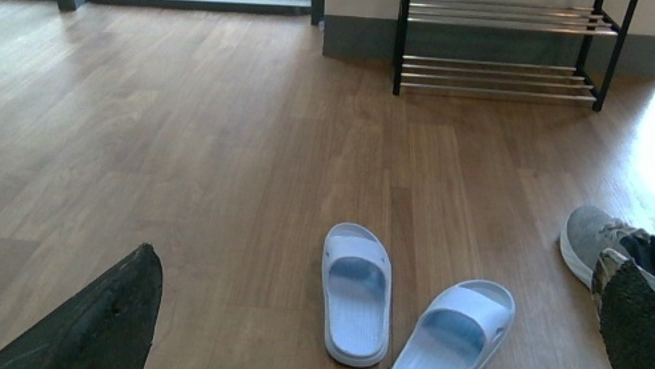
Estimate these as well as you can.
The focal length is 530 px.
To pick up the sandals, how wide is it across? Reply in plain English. A gripper closing on the sandals needs an opening of about 0.087 metres.
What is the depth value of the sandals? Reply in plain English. From the lens, the sandals is about 0.700 metres away.
